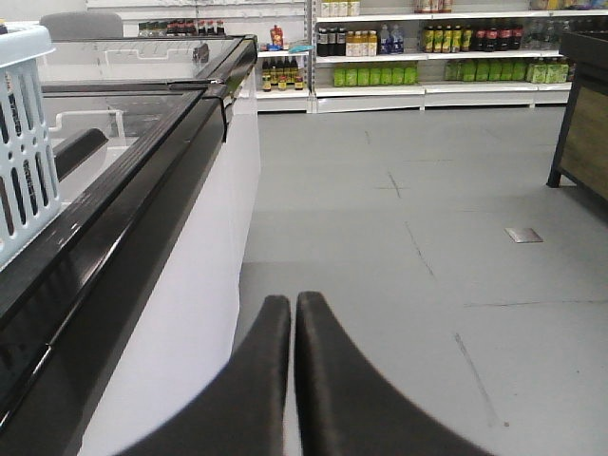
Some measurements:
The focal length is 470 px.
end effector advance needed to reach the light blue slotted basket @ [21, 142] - 23.9 cm
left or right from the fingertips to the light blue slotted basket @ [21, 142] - left
